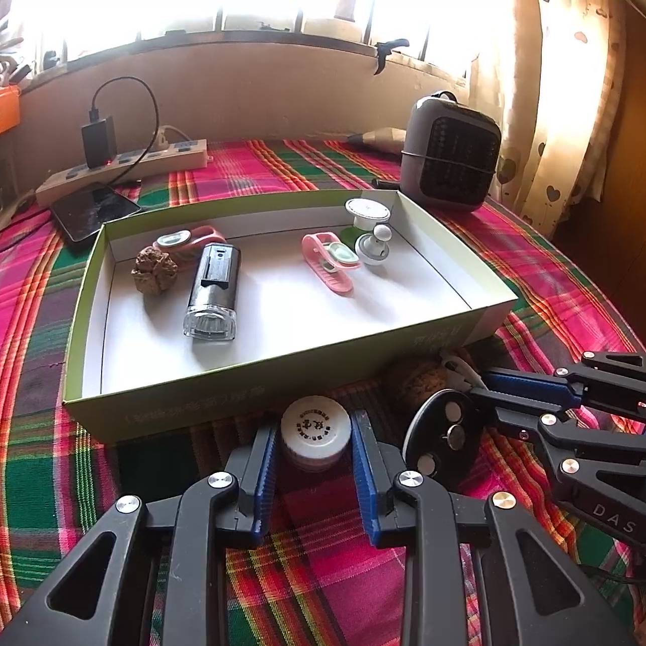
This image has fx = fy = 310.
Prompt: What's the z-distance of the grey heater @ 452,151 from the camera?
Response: Looks like 0.27 meters.

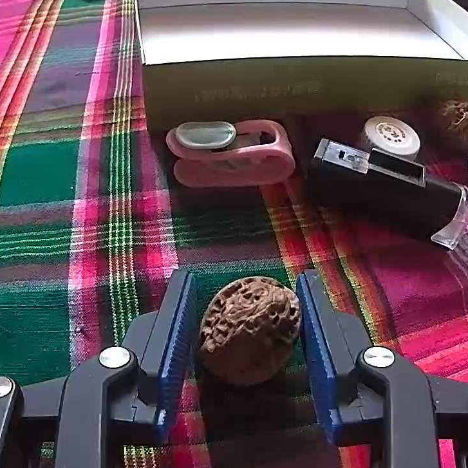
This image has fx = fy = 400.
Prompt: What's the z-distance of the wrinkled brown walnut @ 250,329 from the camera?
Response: Looks like 0.10 meters.

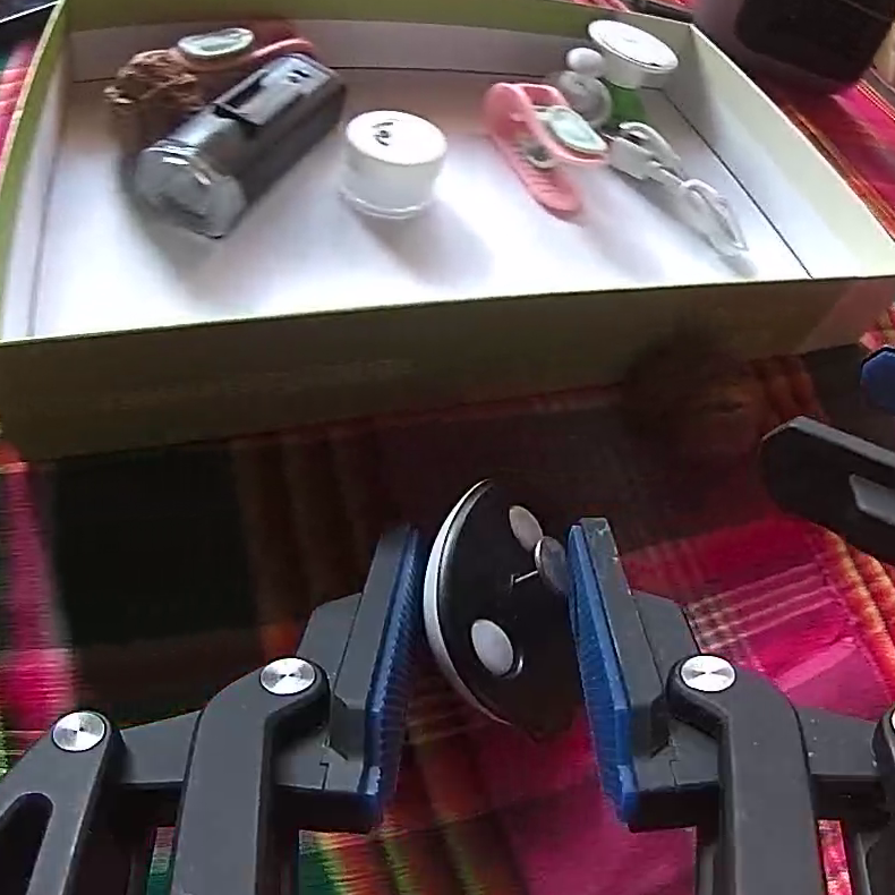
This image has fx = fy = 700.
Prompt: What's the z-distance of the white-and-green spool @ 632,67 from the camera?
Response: Looks like 0.23 meters.

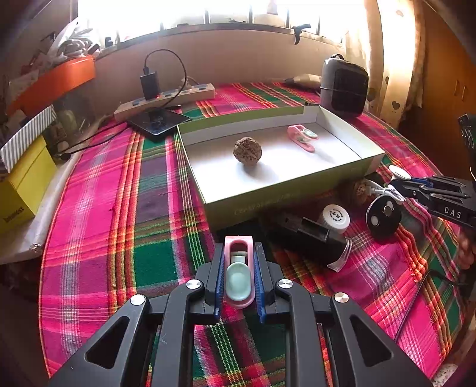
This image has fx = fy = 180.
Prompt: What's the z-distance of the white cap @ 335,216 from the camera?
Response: Looks like 0.14 meters.

